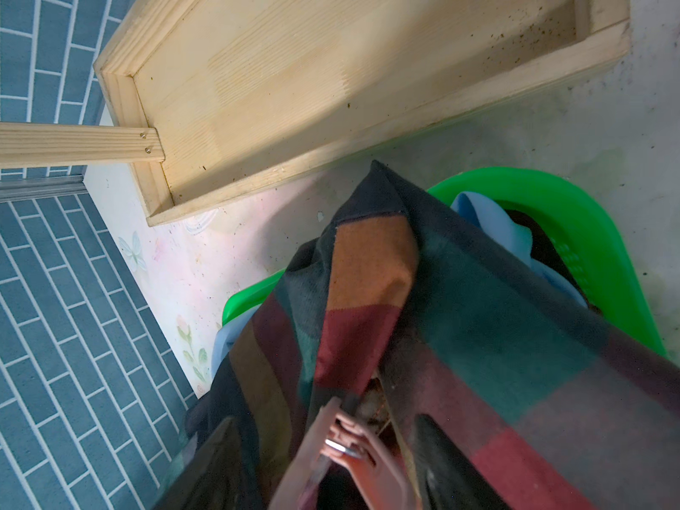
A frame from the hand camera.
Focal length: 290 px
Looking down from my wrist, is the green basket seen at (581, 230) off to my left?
no
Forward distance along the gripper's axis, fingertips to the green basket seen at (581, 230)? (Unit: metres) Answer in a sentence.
Ignoring sideways offset, the green basket seen at (581, 230) is ahead of the fingertips along the gripper's pointing direction by 0.087 metres.
